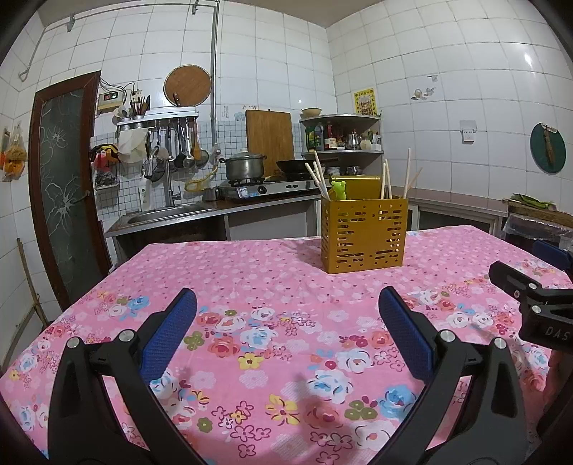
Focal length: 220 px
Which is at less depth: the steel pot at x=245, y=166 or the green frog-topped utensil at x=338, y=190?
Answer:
The green frog-topped utensil.
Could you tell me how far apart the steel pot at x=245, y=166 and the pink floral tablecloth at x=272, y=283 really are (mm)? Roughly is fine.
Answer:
1058 millimetres.
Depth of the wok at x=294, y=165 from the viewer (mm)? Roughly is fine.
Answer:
1500 millimetres.
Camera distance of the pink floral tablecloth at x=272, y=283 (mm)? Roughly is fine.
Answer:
354 millimetres.
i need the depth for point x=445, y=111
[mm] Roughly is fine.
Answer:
1195 millimetres.
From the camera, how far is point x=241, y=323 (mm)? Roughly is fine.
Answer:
254 millimetres.
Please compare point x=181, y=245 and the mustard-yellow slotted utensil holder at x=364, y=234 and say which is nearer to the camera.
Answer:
The mustard-yellow slotted utensil holder at x=364, y=234.
